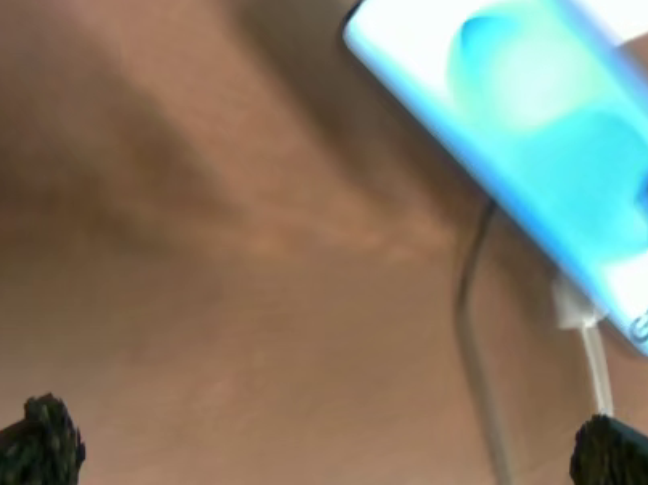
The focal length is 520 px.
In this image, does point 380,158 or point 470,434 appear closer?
point 380,158

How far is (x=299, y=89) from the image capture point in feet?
0.872

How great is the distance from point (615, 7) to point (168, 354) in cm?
84.1

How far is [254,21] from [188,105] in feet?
0.210

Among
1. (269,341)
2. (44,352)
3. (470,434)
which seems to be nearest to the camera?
(44,352)

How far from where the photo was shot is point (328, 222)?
264 millimetres

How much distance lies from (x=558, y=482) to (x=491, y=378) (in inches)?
5.42

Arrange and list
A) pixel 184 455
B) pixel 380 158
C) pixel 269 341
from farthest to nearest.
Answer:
pixel 380 158, pixel 269 341, pixel 184 455

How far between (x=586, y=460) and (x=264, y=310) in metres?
0.152

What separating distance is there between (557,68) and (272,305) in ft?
0.470

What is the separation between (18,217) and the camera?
0.161m

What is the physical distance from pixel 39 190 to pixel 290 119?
0.123 m

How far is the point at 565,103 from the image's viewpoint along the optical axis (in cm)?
17.7

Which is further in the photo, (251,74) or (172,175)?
(251,74)

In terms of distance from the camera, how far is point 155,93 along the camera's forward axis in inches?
8.04

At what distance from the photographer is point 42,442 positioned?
0.087m

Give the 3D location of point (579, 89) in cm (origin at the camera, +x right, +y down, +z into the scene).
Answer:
(8.8, -5.3, 17.9)

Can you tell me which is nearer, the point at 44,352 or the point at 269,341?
the point at 44,352

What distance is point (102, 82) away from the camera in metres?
0.189

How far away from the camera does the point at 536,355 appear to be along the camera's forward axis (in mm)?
422

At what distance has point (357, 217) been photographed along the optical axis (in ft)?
0.927

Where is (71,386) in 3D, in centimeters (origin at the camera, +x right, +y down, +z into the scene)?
(-8.0, 4.6, 16.4)

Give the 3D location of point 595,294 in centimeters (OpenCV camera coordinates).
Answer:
(9.5, 1.8, 18.1)
